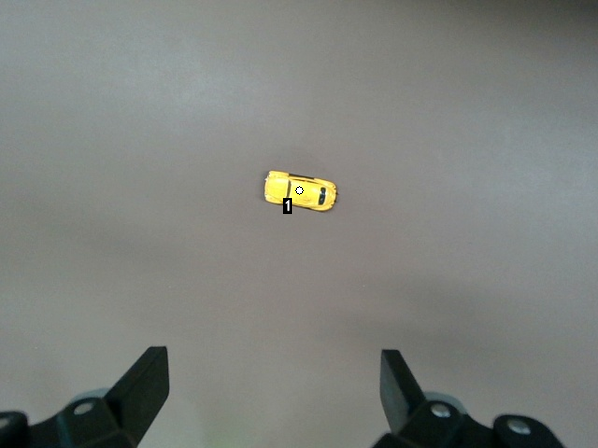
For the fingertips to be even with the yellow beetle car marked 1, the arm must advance 37 cm.
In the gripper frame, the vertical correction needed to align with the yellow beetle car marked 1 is 7 cm up.
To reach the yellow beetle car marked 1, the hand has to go right.
